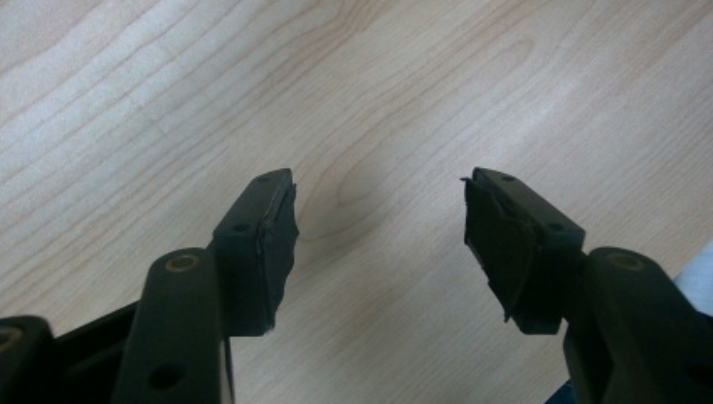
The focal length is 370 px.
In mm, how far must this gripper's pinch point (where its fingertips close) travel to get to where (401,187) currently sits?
44

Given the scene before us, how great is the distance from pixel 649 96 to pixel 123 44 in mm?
219

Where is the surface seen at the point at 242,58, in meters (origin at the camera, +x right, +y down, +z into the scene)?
(-0.043, -0.055, 0.139)

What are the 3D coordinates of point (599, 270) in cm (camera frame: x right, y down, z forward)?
(4.6, 1.3, 6.9)

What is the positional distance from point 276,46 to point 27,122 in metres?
0.094

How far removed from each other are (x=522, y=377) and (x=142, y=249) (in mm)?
169

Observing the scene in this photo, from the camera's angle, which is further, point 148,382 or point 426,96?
point 426,96

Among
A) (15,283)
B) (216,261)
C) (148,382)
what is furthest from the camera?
(15,283)

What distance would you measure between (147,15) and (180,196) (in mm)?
67

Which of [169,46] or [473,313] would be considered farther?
[473,313]

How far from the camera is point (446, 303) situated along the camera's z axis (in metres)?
0.156

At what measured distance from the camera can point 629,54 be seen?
6.26 inches

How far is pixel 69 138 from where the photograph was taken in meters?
0.133

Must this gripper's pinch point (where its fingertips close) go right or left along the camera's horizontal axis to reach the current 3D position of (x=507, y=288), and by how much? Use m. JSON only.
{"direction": "right", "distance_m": 0.030}

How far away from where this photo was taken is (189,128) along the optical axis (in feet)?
0.453

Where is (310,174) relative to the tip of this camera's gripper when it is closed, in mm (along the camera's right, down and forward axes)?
(-23, -6, 37)

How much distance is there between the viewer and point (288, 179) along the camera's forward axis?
0.349 feet

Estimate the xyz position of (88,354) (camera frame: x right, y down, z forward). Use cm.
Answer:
(-5.0, 2.8, 6.7)

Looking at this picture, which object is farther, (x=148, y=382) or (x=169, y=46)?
(x=169, y=46)

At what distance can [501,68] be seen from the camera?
0.499 ft

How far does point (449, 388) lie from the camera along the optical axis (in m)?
0.159

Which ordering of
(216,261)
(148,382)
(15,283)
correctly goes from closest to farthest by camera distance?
(148,382), (216,261), (15,283)

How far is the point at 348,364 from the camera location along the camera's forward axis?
0.499 ft

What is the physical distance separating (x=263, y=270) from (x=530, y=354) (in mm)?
140

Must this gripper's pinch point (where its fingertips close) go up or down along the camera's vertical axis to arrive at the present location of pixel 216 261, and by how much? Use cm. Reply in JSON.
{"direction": "down", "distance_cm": 1.7}

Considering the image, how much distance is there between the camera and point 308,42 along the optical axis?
0.141 meters

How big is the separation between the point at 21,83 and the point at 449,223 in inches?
6.66
